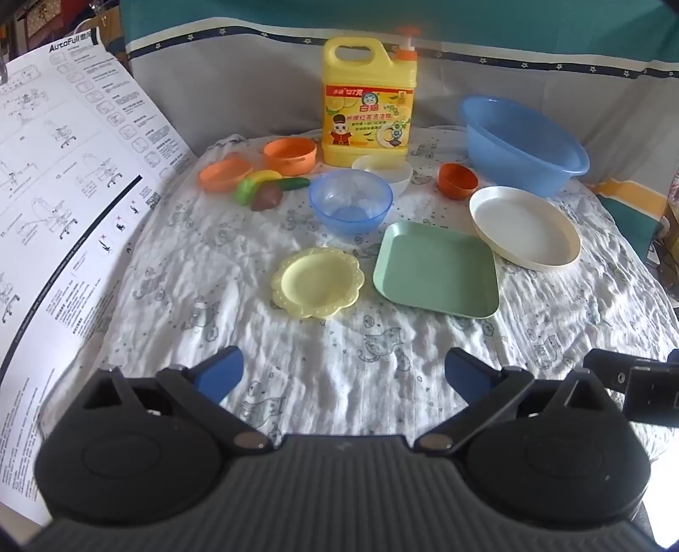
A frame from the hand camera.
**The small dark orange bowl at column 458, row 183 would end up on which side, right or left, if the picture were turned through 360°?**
Right.

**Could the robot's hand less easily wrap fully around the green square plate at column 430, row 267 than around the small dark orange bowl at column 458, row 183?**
Yes.

